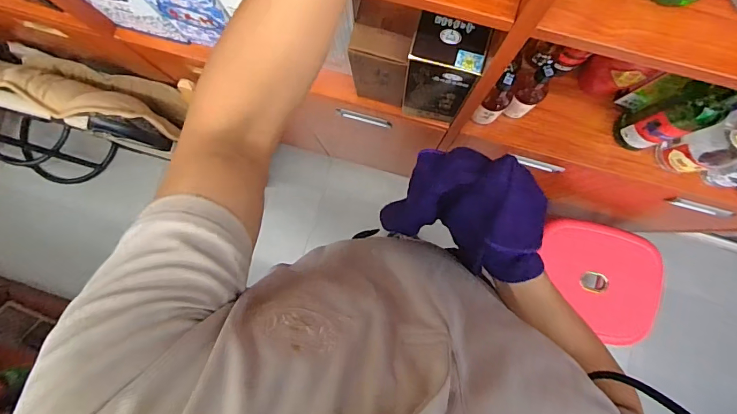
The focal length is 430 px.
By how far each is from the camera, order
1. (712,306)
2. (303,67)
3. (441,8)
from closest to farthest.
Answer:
(303,67)
(441,8)
(712,306)

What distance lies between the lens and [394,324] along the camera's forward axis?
0.305m

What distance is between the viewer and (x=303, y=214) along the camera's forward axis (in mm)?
1546

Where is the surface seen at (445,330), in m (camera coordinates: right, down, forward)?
(0.054, 0.086, 0.297)

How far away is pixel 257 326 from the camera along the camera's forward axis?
0.817 feet

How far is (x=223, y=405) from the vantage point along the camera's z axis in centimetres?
20.5

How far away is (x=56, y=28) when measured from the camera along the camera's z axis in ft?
2.744

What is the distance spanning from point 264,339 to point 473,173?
25.8cm

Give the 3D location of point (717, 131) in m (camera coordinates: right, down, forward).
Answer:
(0.523, -0.114, 0.638)

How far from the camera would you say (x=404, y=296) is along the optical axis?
352 millimetres

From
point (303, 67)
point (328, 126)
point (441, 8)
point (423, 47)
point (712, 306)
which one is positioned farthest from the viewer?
point (712, 306)

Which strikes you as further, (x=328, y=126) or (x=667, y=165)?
(x=328, y=126)

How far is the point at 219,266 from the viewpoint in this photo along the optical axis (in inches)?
10.76

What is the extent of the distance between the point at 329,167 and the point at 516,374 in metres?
1.260

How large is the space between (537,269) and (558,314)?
0.056 meters

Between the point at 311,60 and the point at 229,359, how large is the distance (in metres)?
0.234

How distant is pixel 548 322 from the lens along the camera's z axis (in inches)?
17.69

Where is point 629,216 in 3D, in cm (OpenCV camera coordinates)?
(89.2, 3.2, 145.3)

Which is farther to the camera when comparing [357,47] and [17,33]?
[17,33]

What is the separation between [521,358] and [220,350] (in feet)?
0.656

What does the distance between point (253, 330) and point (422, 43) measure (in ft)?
1.295

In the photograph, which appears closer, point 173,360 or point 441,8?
point 173,360

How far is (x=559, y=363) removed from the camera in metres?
0.314
